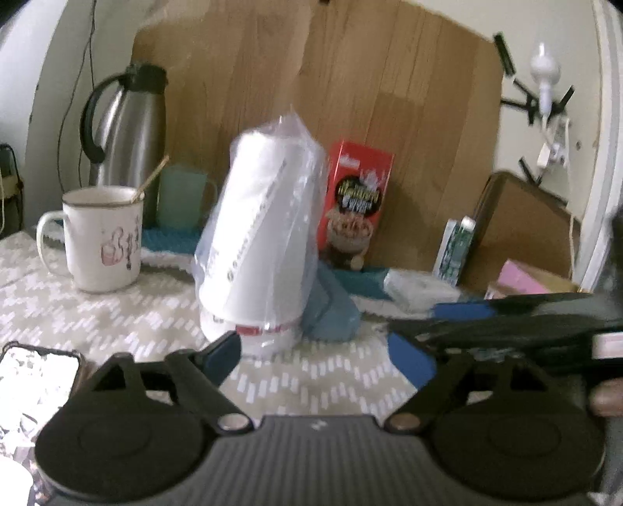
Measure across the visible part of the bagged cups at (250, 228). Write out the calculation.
Real span ≈ 7.7 cm
Opposite edges: (209, 219), (316, 245)
Span in pixels = sqrt((316 - 209)^2 + (245 - 219)^2) = 110 px
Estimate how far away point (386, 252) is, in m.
0.534
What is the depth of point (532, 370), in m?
0.068
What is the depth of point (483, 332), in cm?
12.8
